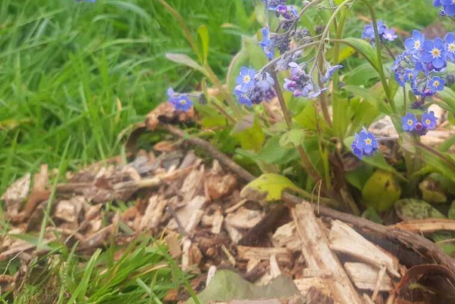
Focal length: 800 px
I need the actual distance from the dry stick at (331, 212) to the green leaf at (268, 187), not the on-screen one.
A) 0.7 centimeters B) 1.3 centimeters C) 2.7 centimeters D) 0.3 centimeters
C

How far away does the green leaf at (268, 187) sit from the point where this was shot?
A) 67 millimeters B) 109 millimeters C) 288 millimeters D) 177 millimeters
C

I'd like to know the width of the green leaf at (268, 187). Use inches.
0.4 inches

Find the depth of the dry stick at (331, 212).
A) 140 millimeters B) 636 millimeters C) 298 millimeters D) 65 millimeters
C

